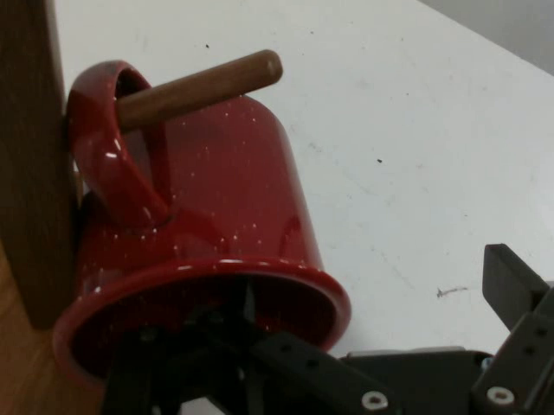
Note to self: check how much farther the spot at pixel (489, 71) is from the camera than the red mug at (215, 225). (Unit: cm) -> 28.7 cm.
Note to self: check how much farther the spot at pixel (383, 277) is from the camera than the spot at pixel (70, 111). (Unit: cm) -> 16.1 cm.
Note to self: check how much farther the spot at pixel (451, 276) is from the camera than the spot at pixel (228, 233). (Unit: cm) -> 16.2 cm.
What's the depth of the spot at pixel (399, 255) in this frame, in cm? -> 31.8 cm.
